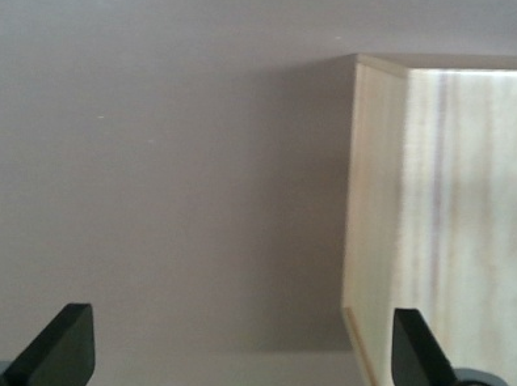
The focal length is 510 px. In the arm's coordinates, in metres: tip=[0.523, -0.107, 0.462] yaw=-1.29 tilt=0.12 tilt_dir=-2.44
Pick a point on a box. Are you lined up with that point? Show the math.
Box: pixel (510, 232)
Where the gripper would land: (248, 121)
Gap right in the image ≈ 0.228 m
Gap up in the image ≈ -0.073 m
Image right, in the arm's axes = (cos(yaw), sin(yaw)) = (cos(-1.29), sin(-1.29)) = (0.277, -0.961)
Image up, in the arm's axes = (-sin(yaw), cos(yaw)) = (0.961, 0.277)
Move = gap right * image right + gap up * image up = 0.228 * (0.277, -0.961) + (-0.073) * (0.961, 0.277) = (-0.007, -0.239) m
Target = tip + move = (0.523, -0.107) + (-0.007, -0.239) = (0.516, -0.346) m
Length of the move = sqrt((-0.007)^2 + (-0.239)^2) = 0.239 m
Lined up (within 0.02 m)? 0.239 >= 0.02, so no
